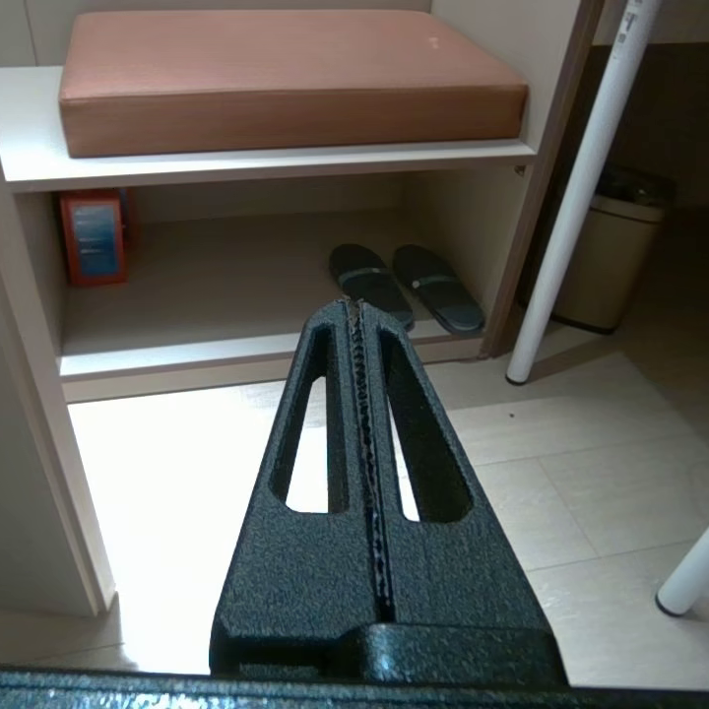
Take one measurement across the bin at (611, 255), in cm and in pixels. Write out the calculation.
Physical size ≈ 32.5 cm
Edge pixels: (585, 327), (642, 172)
Size in pixels = sqrt((642 - 585)^2 + (327 - 172)^2) = 165 px
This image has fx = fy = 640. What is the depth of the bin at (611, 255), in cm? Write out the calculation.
Depth = focal length * physical size / size in pixels = 640 * 32.5 / 165 = 126.1 cm
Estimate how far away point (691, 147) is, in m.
1.722
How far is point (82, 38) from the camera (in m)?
1.043
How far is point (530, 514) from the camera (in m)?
1.003
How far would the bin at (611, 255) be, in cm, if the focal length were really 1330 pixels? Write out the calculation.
Depth = focal length * physical size / size in pixels = 1330 * 32.5 / 165 = 262.0 cm
